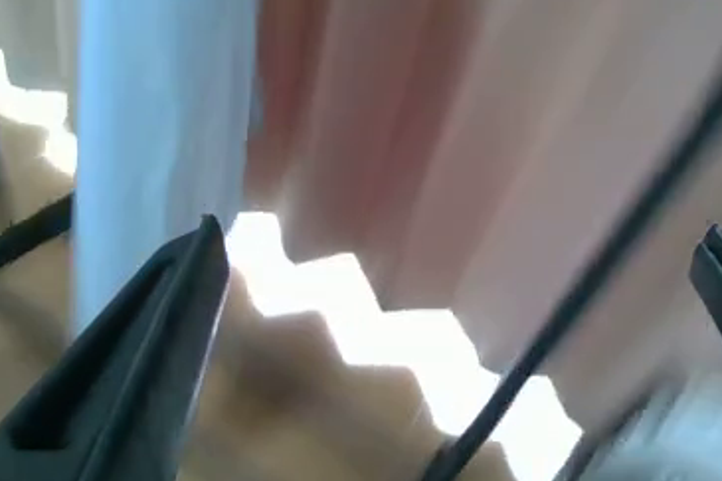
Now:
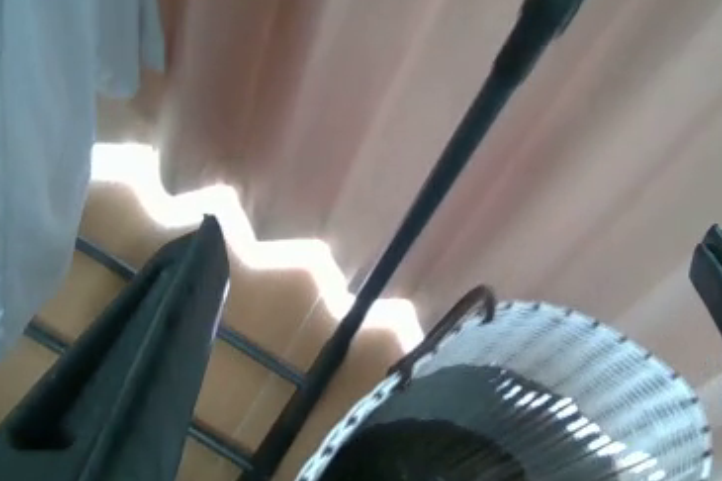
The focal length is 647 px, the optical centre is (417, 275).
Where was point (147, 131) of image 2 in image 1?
[269, 200]
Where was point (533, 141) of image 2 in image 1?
[702, 186]
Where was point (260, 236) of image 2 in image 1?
[384, 305]
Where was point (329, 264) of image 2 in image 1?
[460, 338]
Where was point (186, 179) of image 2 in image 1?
[310, 246]
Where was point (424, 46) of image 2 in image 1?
[574, 84]
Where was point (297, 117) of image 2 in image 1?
[428, 174]
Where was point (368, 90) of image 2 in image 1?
[509, 138]
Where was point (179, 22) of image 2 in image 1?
[308, 80]
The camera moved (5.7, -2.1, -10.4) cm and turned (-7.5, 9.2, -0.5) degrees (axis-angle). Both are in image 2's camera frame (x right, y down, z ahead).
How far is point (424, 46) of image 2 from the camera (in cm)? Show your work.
In image 1: (574, 84)
Lens distortion: small
Without the rotation = (574, 84) rotated by (7.5, -9.2, 0.5) degrees = (474, -5)
Shift in y = -5 - 46 = -51 px
Pixels from centre = -5 - 275 = -280 px
Depth = (focal length × move down - pixels from centre × move ahead) / shift = (647 × (-2.1) - (-280) × (-10.4)) / (-51) = (-1358.7 - 2912) / (-51) = -4270.7 / (-51) = 83.7 cm
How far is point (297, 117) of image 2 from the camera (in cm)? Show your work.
In image 1: (428, 174)
Lens distortion: small
Without the rotation = (428, 174) rotated by (7.5, -9.2, 0.5) degrees = (323, 83)
Shift in y = 83 - 117 = -34 px
Pixels from centre = 83 - 275 = -192 px
Depth = (focal length × move down - pixels from centre × move ahead) / shift = (647 × (-2.1) - (-192) × (-10.4)) / (-34) = (-1358.7 - 1996.8) / (-34) = -3355.5 / (-34) = 98.7 cm
